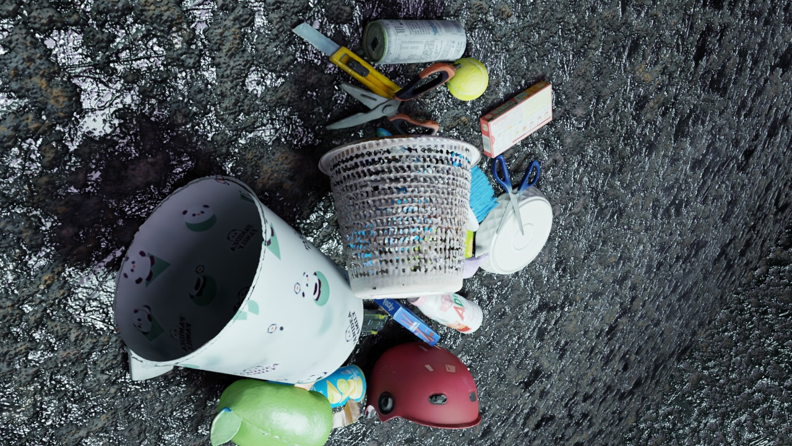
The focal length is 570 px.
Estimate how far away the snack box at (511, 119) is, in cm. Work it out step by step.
Opposite edges: (482, 140), (551, 96)
Real size ≈ 14.8 cm
Size in pixels = sqrt((551 - 482)^2 + (140 - 96)^2) = 82 px
Distance from the camera = focal length * real size / size in pixels = 570 * 14.8 / 82 = 102.9 cm
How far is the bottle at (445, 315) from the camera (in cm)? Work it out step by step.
Opposite edges: (407, 298), (478, 328)
Real size ≈ 15.2 cm
Size in pixels = sqrt((478 - 407)^2 + (328 - 298)^2) = 77 px
Distance from the camera = focal length * real size / size in pixels = 570 * 15.2 / 77 = 112.5 cm
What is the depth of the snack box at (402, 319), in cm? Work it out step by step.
Opposite edges: (375, 299), (436, 343)
Real size ≈ 13.9 cm
Size in pixels = sqrt((436 - 375)^2 + (343 - 299)^2) = 75 px
Distance from the camera = focal length * real size / size in pixels = 570 * 13.9 / 75 = 105.6 cm
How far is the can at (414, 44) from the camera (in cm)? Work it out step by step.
Opposite edges: (362, 42), (466, 42)
Real size ≈ 14.6 cm
Size in pixels = 466 - 362 = 104 px
Distance from the camera = focal length * real size / size in pixels = 570 * 14.6 / 104 = 80.0 cm
